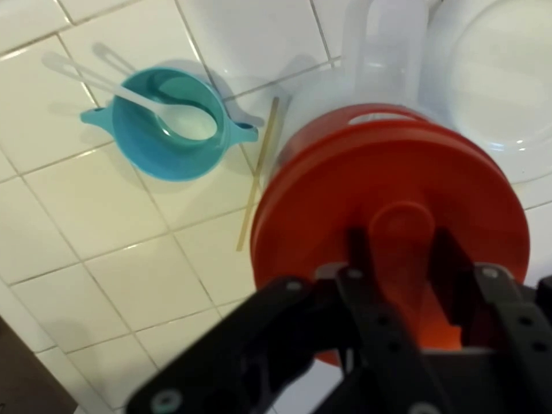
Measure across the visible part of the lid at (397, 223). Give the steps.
Real size ≈ 11.2 cm
Edge pixels: (273, 179), (525, 270)
Apparent size = sqrt((525 - 273)^2 + (270 - 179)^2) = 268 px
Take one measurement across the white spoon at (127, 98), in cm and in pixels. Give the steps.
Real size ≈ 16.3 cm
Edge pixels: (45, 66), (215, 132)
Apparent size = sqrt((215 - 45)^2 + (132 - 66)^2) = 182 px
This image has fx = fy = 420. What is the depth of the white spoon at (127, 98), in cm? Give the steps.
Depth = focal length * real size / apparent size = 420 * 16.3 / 182 = 37.6 cm
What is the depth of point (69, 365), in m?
0.545
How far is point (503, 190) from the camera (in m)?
0.163
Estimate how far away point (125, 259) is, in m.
0.478
